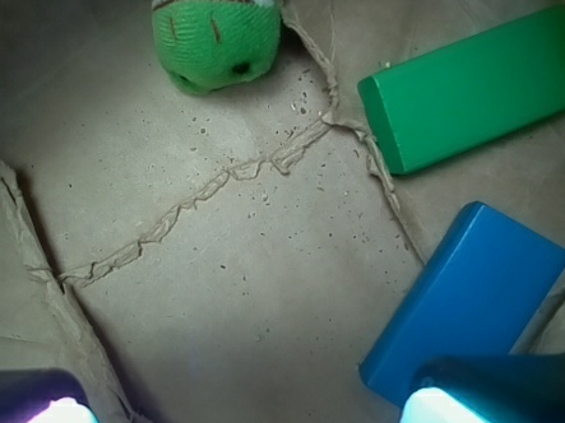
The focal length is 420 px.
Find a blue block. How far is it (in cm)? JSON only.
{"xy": [469, 297], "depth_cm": 13.0}
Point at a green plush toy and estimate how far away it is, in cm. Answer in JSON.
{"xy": [217, 17], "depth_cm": 11.5}
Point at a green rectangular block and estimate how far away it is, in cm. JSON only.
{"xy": [476, 89], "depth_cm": 12.8}
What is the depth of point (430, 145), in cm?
13.0
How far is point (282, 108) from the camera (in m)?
0.153
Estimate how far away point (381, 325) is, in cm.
14.7
